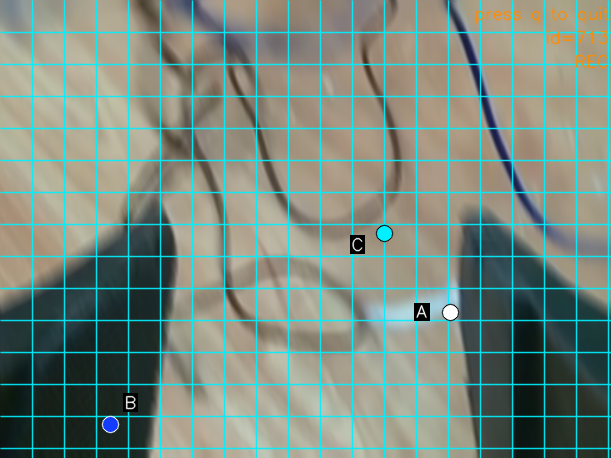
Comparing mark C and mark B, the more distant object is mark C.
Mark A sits 246 millimeters from the camera.
